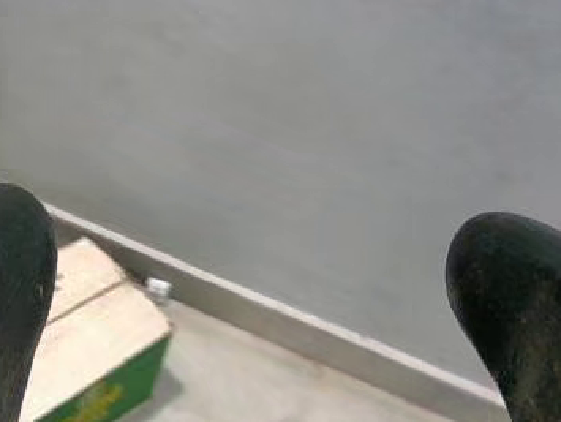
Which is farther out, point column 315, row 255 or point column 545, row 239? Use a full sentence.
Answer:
Between point column 315, row 255 and point column 545, row 239, the more distant from the lens is point column 315, row 255.
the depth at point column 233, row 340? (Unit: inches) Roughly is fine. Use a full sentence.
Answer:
The z-distance from the camera to point column 233, row 340 is 40 inches.
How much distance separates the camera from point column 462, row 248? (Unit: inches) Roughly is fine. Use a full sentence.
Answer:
The z-distance from the camera to point column 462, row 248 is 4 inches.
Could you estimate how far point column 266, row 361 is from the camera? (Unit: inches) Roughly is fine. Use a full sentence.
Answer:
Point column 266, row 361 lies at roughly 40 inches from the camera.
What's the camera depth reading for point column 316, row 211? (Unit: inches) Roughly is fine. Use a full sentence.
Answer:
The camera is separated from point column 316, row 211 by 34 inches.
